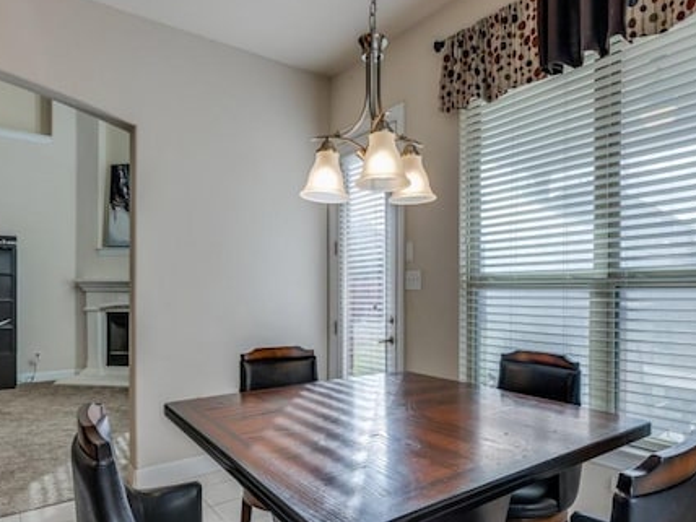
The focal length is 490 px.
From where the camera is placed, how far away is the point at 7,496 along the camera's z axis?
2.96 m

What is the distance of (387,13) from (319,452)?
2.78 m

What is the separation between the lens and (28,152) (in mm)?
6699

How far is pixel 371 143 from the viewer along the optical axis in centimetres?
168

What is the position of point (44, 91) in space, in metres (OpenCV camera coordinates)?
(-1.74, -0.96, 2.93)

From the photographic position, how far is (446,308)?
2908 millimetres

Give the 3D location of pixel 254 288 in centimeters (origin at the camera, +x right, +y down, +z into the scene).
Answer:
(-68, 21, 358)

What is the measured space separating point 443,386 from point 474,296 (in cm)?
85

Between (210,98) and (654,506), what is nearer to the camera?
(654,506)

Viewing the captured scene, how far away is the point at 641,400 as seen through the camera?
203 centimetres

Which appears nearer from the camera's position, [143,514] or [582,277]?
[143,514]

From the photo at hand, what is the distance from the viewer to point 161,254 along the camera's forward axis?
10.6 feet

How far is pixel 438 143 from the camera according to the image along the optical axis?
3.02m

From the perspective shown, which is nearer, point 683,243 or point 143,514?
point 143,514

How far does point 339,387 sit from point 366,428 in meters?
0.62

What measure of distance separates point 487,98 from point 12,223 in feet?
21.1

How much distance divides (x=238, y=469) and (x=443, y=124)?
2.41 meters

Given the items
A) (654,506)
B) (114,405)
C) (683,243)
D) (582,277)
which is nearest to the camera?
(654,506)

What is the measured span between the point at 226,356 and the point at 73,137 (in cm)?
528

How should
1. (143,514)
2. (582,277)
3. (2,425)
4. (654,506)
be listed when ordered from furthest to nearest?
1. (2,425)
2. (582,277)
3. (143,514)
4. (654,506)

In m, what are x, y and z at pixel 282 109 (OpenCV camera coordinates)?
(-0.49, -1.14, 3.79)

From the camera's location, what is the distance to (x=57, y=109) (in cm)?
699

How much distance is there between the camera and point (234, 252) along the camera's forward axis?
351cm
